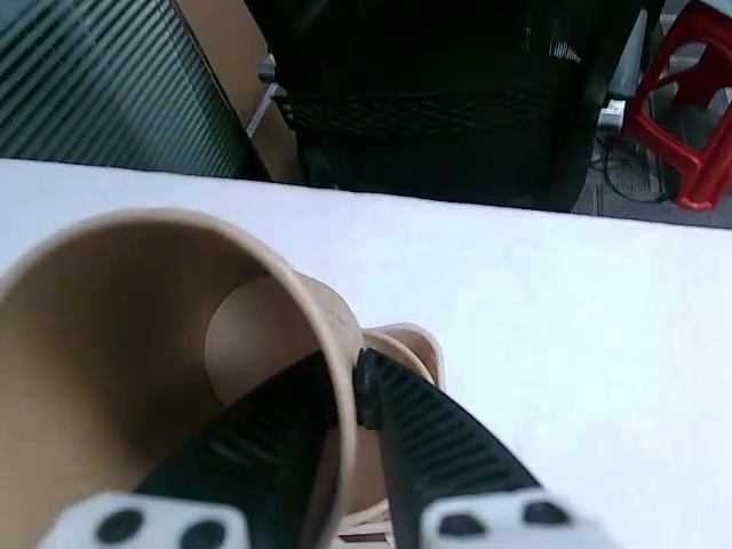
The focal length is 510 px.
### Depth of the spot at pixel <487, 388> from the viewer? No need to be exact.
14 inches

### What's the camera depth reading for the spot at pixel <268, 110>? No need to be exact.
46 inches

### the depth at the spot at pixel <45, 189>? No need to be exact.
20 inches

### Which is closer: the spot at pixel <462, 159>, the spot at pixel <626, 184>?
the spot at pixel <462, 159>

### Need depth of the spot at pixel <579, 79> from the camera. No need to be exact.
23 inches

